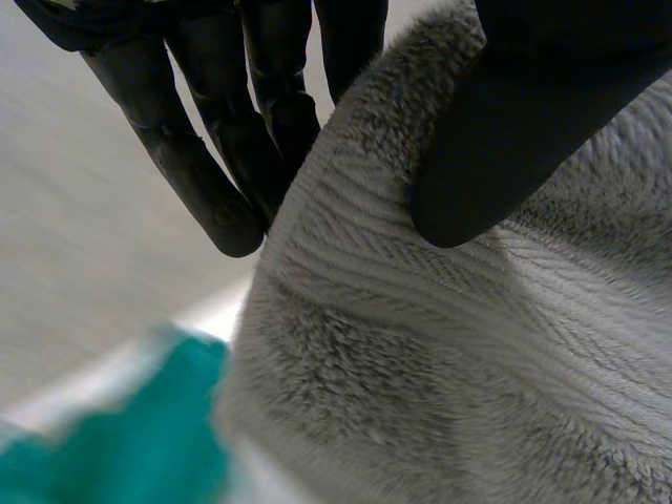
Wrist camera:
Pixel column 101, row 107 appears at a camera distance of 0.468 meters.
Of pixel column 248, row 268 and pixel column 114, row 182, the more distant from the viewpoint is pixel column 248, row 268.
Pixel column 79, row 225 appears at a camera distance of 0.485 meters.
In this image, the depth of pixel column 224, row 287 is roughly 0.570 meters.
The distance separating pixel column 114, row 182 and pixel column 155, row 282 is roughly 0.134 meters.
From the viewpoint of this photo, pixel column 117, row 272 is 0.512 meters away.
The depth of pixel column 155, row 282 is 0.533 meters.
